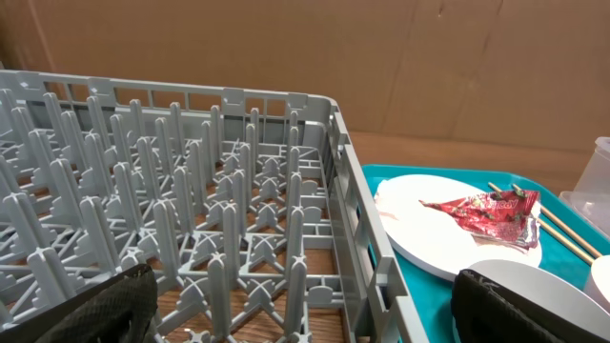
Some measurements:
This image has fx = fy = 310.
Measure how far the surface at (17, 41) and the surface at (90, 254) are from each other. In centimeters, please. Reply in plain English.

The 3D distance between the surface at (17, 41) and the surface at (90, 254) comes to 51.9 centimeters.

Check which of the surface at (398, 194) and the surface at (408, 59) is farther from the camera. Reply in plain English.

Out of the surface at (398, 194) and the surface at (408, 59), the one further from the camera is the surface at (408, 59).

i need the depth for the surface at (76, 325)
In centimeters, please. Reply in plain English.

From where the picture was taken, the surface at (76, 325) is about 6.3 centimeters away.

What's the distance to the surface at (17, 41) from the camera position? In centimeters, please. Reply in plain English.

The surface at (17, 41) lies at roughly 54.6 centimeters from the camera.

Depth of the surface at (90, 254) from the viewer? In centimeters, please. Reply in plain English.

The image puts the surface at (90, 254) at a depth of 27.5 centimeters.

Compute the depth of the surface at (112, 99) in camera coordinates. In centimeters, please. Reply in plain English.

As far as I can tell, the surface at (112, 99) is 45.2 centimeters from the camera.

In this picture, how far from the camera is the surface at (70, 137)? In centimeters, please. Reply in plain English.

The camera sees the surface at (70, 137) at a depth of 37.2 centimeters.

